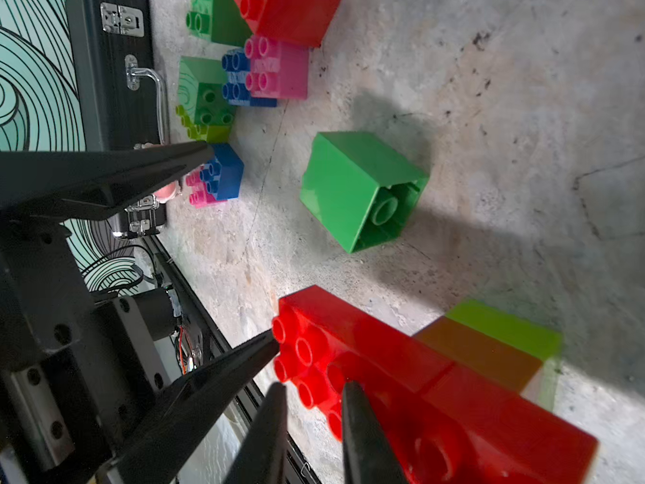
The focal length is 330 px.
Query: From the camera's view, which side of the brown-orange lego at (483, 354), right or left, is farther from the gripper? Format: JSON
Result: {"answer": "right"}
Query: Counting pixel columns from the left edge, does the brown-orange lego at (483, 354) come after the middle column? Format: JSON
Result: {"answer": "yes"}
